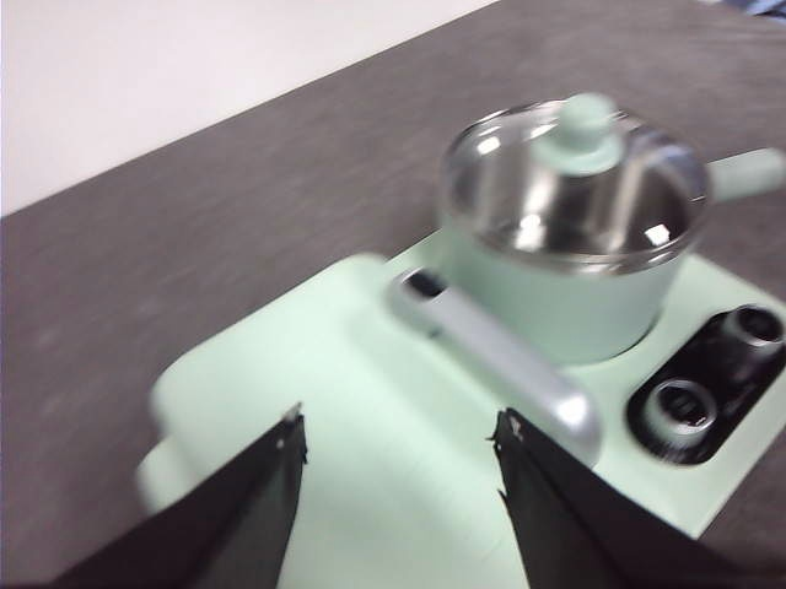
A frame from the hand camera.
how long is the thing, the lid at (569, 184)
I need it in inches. roughly 6.2 inches
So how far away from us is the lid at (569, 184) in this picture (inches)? roughly 12.8 inches
